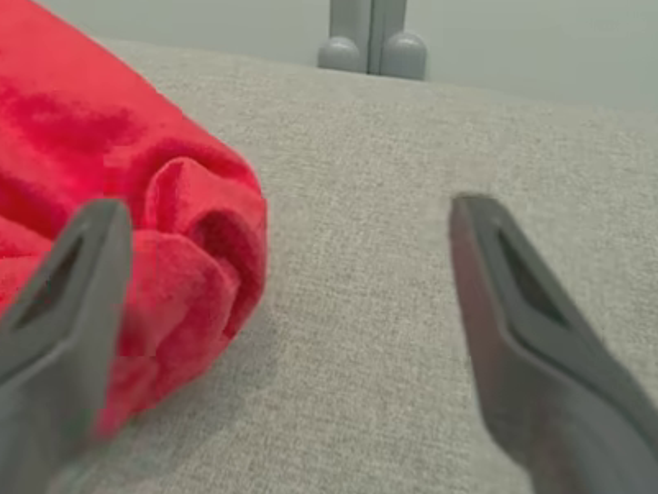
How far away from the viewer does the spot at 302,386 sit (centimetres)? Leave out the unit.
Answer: 23.0
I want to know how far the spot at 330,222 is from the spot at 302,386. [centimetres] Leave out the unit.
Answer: 7.3
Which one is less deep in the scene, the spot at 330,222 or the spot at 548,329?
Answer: spot at 548,329
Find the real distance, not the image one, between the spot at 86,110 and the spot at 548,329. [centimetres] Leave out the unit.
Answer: 15.8
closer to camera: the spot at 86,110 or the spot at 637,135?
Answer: spot at 86,110
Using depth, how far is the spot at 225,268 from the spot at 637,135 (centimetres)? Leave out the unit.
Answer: 21.4
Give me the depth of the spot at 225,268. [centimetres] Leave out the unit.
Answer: 19.9
